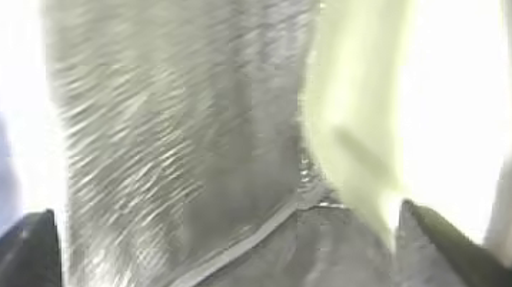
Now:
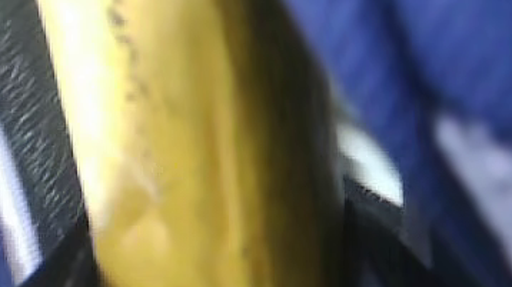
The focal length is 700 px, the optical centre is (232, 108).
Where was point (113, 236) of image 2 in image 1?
moved
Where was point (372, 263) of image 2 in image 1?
on the gripper
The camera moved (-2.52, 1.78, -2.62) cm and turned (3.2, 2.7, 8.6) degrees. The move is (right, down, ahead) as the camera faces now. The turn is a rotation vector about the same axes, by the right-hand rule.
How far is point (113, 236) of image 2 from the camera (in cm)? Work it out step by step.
Match in image 1: it moved, so can't triangulate
Depth by eye ≈ 9.4 cm
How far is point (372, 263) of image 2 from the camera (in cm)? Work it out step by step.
Match in image 1: it moves with the camera, so can't triangulate
Depth by eye ≈ 9.5 cm
